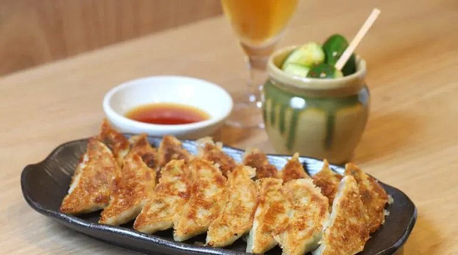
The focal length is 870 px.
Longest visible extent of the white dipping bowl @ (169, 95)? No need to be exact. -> About 105 mm
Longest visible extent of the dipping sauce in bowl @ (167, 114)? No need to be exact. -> About 67 mm
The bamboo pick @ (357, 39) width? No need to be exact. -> About 5 mm
